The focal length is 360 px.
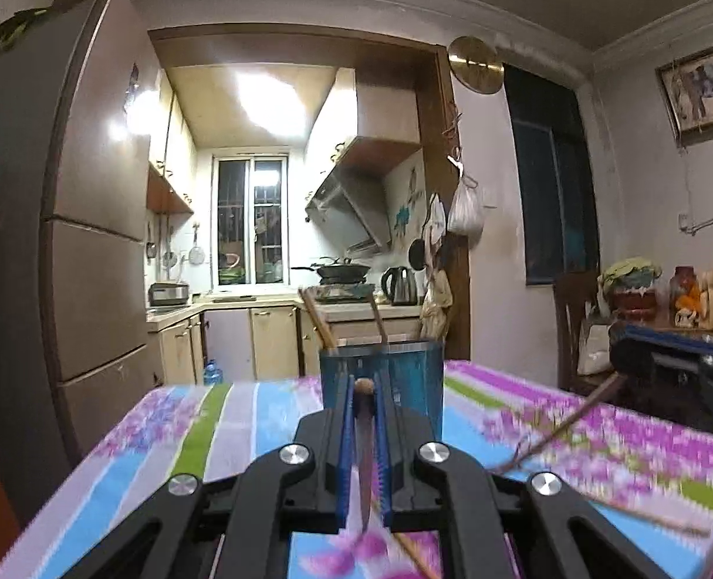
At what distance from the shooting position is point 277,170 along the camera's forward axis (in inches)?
139.52

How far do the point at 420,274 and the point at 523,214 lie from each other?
63.7 cm

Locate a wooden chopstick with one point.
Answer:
[364, 460]

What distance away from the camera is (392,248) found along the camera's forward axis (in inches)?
92.23

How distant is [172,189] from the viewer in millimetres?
2303

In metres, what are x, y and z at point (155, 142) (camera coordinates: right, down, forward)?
(-1.181, -0.867, 1.747)

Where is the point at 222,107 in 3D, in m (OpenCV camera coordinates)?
(-1.057, -1.428, 2.429)

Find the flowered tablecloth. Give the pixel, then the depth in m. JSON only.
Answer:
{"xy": [627, 449], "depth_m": 0.308}

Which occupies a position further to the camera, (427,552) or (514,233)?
(514,233)

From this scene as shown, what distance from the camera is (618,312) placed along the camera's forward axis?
5.565ft

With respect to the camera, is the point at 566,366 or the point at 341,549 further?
the point at 566,366

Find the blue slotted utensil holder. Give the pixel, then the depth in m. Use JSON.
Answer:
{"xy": [417, 388], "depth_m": 0.396}

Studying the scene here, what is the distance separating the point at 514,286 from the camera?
1.614m

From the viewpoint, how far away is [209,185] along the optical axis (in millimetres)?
3271

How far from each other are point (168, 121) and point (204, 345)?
177.7 centimetres

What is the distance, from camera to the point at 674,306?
1.360m

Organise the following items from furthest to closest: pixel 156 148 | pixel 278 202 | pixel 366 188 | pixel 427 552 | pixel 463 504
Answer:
pixel 278 202
pixel 366 188
pixel 156 148
pixel 427 552
pixel 463 504

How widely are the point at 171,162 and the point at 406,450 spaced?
262.3cm

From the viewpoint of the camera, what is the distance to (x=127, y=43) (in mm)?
701

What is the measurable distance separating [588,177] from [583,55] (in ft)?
3.045
